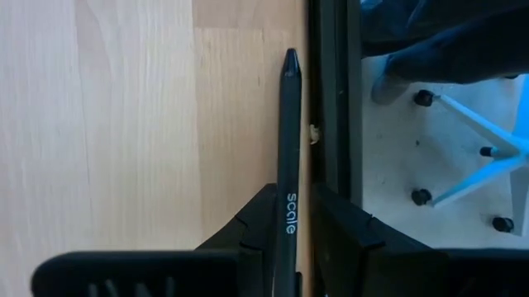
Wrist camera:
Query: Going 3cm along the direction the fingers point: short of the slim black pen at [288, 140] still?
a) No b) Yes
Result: a) No
